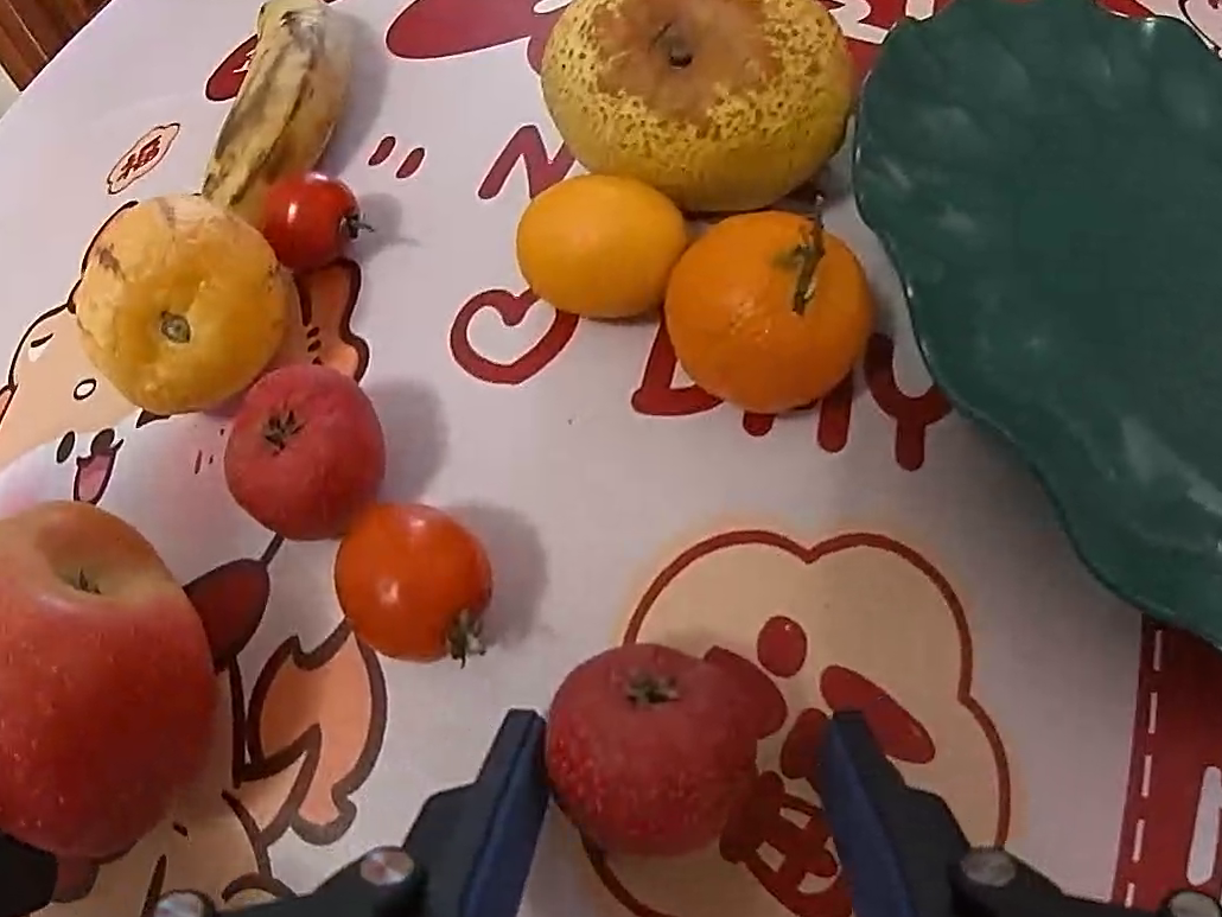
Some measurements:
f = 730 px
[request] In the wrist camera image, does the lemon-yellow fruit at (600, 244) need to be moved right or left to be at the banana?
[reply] left
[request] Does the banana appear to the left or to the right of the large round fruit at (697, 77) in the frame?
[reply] left
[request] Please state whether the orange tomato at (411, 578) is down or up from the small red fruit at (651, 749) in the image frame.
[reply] up
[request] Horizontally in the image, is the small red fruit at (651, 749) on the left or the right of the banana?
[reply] right
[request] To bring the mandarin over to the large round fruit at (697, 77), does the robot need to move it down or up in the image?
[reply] up
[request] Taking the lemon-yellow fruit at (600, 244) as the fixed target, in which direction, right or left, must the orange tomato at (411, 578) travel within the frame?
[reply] right
